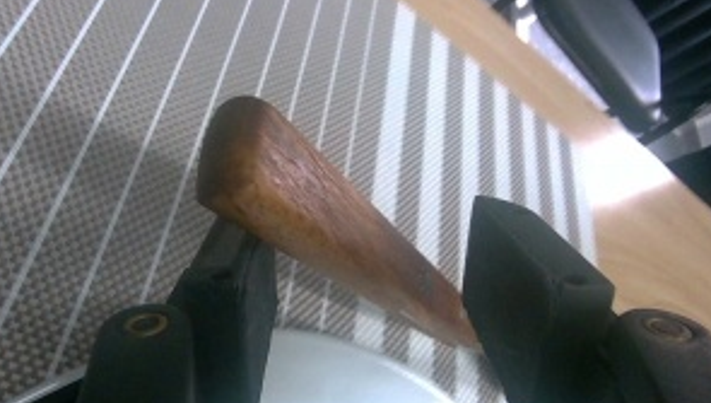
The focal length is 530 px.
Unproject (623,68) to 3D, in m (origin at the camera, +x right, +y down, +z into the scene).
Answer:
(0.497, -0.246, 1.012)

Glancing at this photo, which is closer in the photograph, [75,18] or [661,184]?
[75,18]

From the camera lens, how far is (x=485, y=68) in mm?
279

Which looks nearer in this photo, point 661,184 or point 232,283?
point 232,283

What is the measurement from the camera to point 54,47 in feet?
0.43

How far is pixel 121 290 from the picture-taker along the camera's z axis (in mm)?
119

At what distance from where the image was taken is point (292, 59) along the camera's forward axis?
186mm

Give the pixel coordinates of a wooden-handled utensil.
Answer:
(321, 215)

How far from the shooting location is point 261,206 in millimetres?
81

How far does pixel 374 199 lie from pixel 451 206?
42mm

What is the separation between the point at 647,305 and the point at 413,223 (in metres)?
0.18

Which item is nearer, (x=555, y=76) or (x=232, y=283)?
(x=232, y=283)

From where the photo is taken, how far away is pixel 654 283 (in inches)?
12.42

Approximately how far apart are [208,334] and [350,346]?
0.212 feet

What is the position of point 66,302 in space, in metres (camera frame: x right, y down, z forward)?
(-0.064, 0.022, 0.111)

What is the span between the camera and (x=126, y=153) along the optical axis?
0.436 ft

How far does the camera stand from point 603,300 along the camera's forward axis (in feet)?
0.24

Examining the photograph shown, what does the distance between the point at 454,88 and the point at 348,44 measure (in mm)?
64
